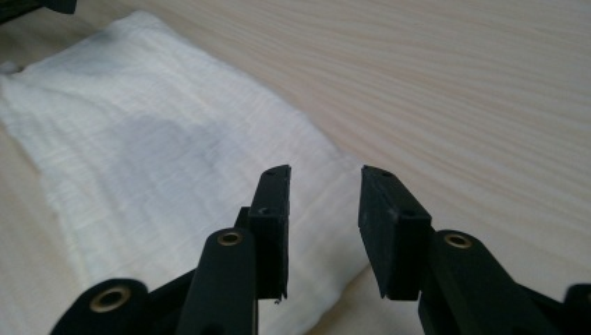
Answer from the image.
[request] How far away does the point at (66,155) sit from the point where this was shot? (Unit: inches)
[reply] About 8 in.
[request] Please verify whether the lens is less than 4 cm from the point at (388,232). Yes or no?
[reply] No.
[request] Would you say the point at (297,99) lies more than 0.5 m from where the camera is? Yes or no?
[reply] No.
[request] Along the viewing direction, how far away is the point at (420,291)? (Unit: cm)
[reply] About 7 cm.
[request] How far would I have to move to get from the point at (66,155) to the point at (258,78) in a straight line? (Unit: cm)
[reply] About 14 cm.
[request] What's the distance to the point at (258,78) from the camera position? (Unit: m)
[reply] About 0.22 m.
